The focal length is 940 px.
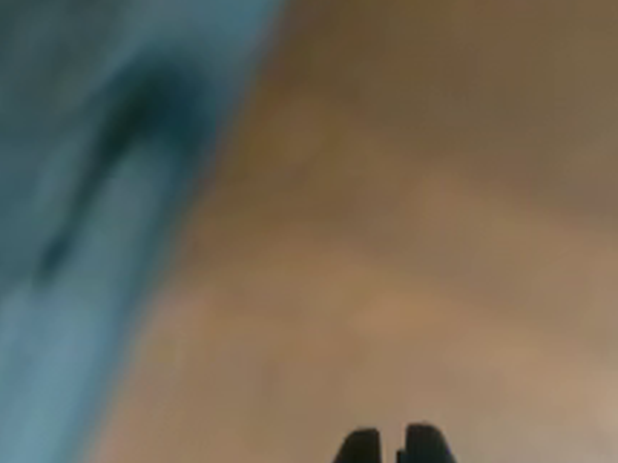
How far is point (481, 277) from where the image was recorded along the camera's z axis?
40.1cm

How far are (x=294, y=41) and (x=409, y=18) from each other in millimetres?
50

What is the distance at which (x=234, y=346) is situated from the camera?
16.13 inches

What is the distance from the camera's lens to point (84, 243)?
138 mm

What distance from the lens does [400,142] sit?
15.55 inches

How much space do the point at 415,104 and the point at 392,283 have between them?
77 mm

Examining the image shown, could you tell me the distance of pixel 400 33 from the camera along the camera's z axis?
389mm

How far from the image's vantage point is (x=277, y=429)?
414mm

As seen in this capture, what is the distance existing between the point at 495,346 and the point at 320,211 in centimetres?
9.6

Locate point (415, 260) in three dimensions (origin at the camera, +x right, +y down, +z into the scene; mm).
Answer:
(46, 12, 401)

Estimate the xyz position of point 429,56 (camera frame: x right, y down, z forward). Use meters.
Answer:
(0.052, -0.075, 0.390)

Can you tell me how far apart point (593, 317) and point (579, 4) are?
0.136 m

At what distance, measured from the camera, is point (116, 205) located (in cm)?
13.4

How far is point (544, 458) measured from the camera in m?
0.411

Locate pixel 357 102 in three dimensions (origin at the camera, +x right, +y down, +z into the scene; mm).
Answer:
(21, -55, 393)

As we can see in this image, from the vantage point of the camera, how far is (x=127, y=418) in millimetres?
416

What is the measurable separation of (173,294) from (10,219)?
0.240 ft
